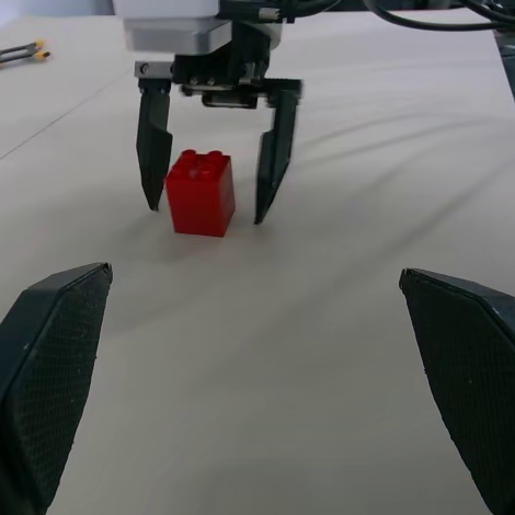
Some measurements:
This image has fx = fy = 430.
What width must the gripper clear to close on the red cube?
Side to side, the width of the red cube is about 1.6 inches.
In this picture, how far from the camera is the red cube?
The scene depth at the red cube is 9.8 inches.
